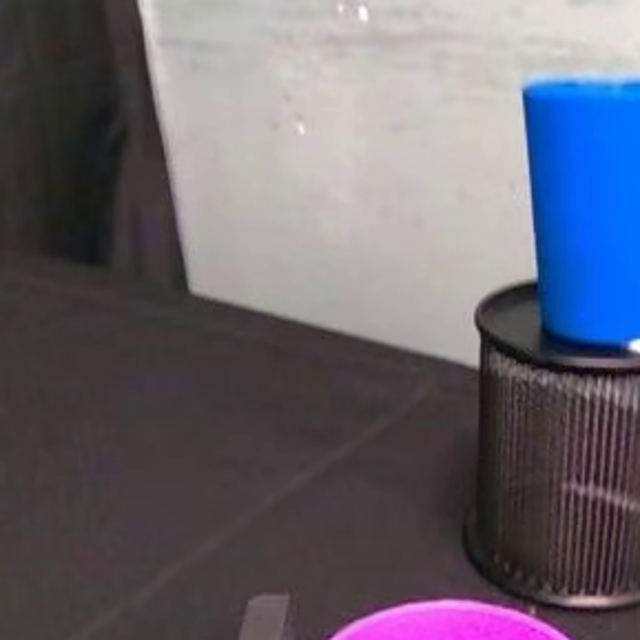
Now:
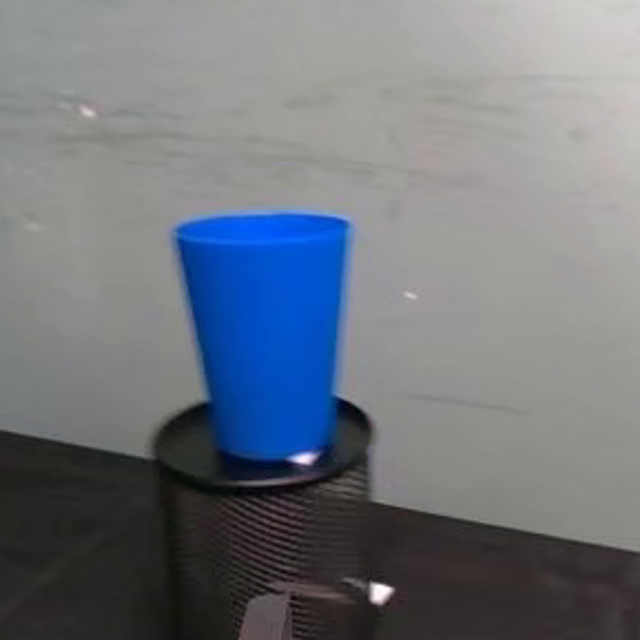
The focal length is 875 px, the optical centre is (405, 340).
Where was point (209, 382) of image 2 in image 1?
[538, 256]
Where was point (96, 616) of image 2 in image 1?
[388, 493]
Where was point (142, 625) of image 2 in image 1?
[434, 507]
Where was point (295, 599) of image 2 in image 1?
[614, 492]
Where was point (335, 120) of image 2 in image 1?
[623, 18]
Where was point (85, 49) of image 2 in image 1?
out of view
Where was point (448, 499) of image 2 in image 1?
out of view
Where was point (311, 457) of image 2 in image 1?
out of view
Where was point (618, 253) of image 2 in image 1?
out of view
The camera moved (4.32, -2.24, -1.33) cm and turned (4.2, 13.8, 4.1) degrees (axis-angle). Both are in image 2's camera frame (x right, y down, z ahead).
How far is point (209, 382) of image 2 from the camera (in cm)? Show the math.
In image 1: (538, 256)
Lens distortion: small
Corrected for the turn = (538, 256) rotated by (-4.2, -13.8, -4.1) degrees = (322, 319)
Shift in x = 322 - 209 = 113 px
Pixels from centre = 322 - 405 = -83 px
Depth = (focal length * move right - pixels from centre * move ahead) / shift = (875 * 4.32 - (-83) * (-1.33)) / 113 = (3780 - 110.39) / 113 = 3669.61 / 113 = 32.5 cm
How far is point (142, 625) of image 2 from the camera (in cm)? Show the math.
In image 1: (434, 507)
Lens distortion: small
Corrected for the turn = (434, 507) rotated by (-4.2, -13.8, -4.1) degrees = (234, 584)
Shift in x = 234 - 142 = 92 px
Pixels from centre = 234 - 405 = -171 px
Depth = (focal length * move right - pixels from centre * move ahead) / shift = (875 * 4.32 - (-171) * (-1.33)) / 92 = (3780 - 227.43) / 92 = 3552.57 / 92 = 38.6 cm
